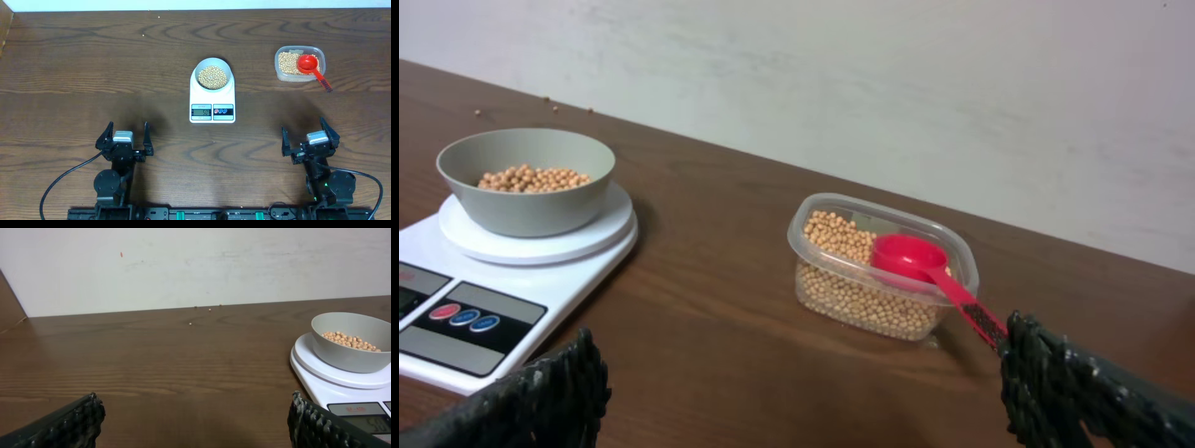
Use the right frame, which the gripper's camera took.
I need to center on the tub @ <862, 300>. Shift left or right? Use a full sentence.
The lateral correction needed for the tub @ <862, 300> is to the right.
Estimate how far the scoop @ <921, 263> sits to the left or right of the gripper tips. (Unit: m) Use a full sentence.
Taken left-right from the claw, the scoop @ <921, 263> is located 0.106 m to the right.
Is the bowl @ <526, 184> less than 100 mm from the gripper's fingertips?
no
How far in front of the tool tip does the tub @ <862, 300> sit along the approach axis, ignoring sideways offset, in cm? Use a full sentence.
The gripper's remaining advance to be level with the tub @ <862, 300> is 19.9 cm.
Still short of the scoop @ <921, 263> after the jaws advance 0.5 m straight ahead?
no
